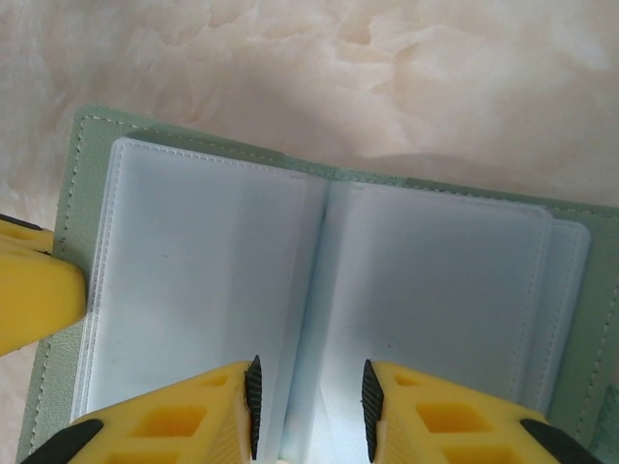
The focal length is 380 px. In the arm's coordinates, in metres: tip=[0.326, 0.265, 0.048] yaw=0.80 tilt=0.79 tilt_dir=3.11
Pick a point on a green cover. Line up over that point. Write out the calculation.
Green cover: pixel (583, 381)
Spot straight below the gripper: (344, 366)
Gap right in the picture: about 0.057 m
Gap up in the picture: about -0.001 m
Picture right, in the arm's axes = (cos(yaw), sin(yaw)) = (cos(0.80), sin(0.80)) = (0.697, 0.717)
Picture up, in the arm's axes = (-sin(yaw), cos(yaw)) = (-0.717, 0.697)
Move = gap right * picture right + gap up * picture up = 0.057 * (0.697, 0.717) + (-0.001) * (-0.717, 0.697) = (0.040, 0.040) m
New position = tip + move = (0.326, 0.265) + (0.040, 0.040) = (0.366, 0.305) m
Length of the move = sqrt(0.040^2 + 0.040^2) = 0.057 m
Lined up before the move (within 0.02 m)? 0.057 >= 0.02, so no
